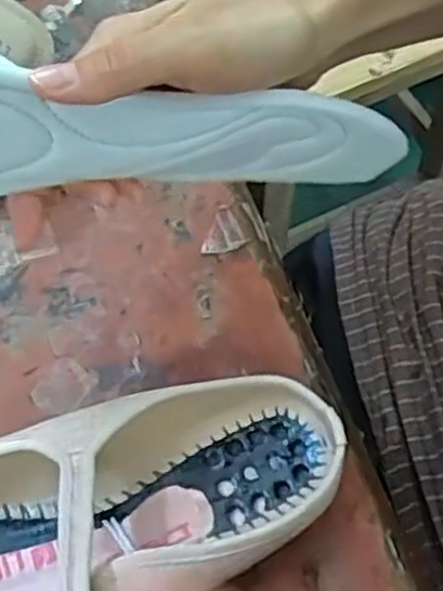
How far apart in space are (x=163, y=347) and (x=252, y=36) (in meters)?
0.169

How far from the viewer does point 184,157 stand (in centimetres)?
31.1

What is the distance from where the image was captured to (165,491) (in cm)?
33.8

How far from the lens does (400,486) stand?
1.370 feet

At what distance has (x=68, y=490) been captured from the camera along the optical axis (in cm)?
29.9

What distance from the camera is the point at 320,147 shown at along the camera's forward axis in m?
0.337

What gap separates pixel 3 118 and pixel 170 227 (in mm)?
152

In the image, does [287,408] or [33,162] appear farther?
[287,408]

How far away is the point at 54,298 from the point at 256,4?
0.189 meters

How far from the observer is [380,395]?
1.430 feet

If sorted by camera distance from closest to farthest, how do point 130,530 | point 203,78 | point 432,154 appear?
point 203,78
point 130,530
point 432,154

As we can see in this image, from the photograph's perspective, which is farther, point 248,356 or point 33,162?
point 248,356

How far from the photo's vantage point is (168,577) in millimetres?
294

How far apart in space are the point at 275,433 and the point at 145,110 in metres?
0.154

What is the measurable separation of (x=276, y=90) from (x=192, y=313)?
136 millimetres

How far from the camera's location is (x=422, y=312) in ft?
1.401

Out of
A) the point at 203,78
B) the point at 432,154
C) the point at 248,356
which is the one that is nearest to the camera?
the point at 203,78

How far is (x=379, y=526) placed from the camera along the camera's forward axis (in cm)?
34.3

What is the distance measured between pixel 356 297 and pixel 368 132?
15.4 centimetres

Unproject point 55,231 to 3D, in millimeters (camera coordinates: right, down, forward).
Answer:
(-88, -35, 403)

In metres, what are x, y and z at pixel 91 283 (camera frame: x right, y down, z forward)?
(-0.066, -0.007, 0.390)

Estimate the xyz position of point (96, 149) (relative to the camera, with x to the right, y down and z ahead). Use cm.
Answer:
(-4.8, -5.6, 28.7)
